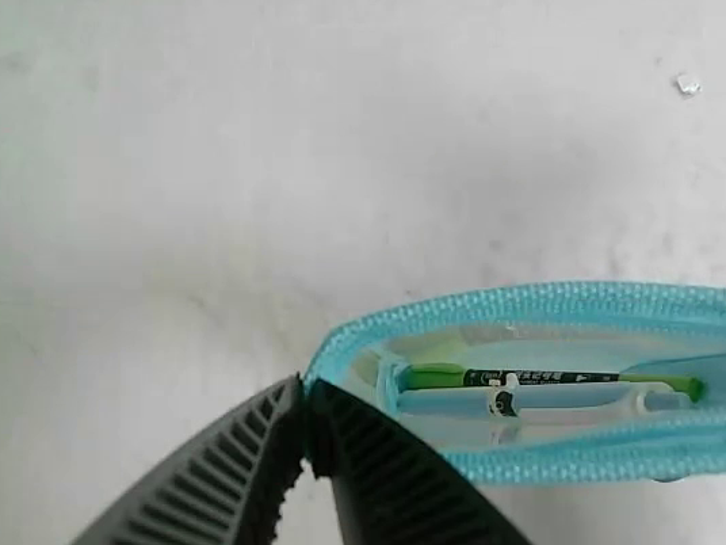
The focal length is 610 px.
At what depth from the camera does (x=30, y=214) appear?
307 mm

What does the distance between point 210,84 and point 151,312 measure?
0.119m

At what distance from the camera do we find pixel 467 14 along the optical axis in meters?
0.305

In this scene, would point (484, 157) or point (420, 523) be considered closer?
point (420, 523)

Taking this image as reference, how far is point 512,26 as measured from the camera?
30.3cm

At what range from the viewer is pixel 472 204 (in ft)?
0.973

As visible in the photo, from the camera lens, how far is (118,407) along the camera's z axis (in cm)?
29.5

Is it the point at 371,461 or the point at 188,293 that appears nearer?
the point at 371,461

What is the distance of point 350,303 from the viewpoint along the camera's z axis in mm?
295

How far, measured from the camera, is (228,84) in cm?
30.8

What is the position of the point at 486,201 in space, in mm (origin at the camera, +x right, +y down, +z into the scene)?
(59, -34, 296)

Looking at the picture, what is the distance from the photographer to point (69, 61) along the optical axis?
0.314 metres

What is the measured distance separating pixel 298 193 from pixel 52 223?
0.127 metres

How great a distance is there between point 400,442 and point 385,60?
24.3 cm

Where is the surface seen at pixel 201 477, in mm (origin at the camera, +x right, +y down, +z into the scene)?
(-25, 31, 93)

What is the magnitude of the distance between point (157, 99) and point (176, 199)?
0.177 feet

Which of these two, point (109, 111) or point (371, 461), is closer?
point (371, 461)

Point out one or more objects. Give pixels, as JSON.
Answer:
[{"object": "pale pen", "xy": [512, 403]}, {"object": "green pen", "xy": [541, 378]}, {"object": "pouch", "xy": [554, 305]}]
